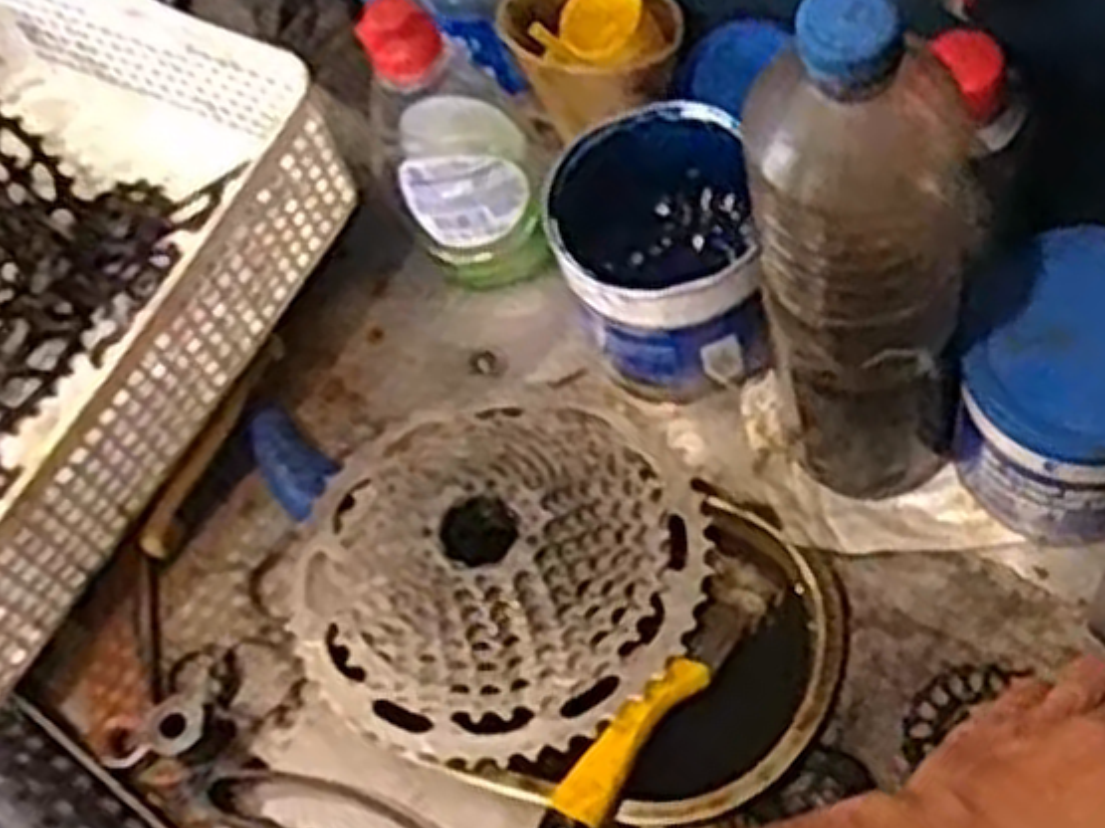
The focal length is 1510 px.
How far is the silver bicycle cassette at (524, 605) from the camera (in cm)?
64.5
